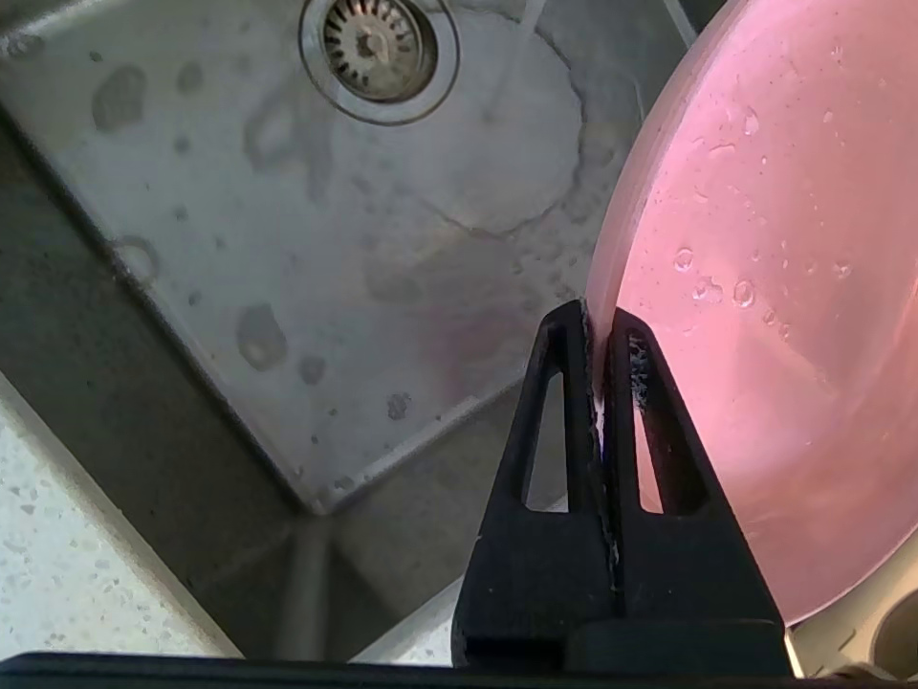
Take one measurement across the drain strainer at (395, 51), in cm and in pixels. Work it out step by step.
Actual size ≈ 8.2 cm
Endpoints: (325, 51), (435, 51)
Size in the image = 435 - 325 = 110 px
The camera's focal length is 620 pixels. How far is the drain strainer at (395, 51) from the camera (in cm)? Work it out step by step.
Depth = focal length * actual size / size in the image = 620 * 8.2 / 110 = 46.2 cm
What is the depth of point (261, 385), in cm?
45.0
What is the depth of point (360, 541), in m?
0.42
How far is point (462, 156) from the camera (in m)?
0.49
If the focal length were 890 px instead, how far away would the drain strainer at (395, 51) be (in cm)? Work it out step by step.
Depth = focal length * actual size / size in the image = 890 * 8.2 / 110 = 66.3 cm
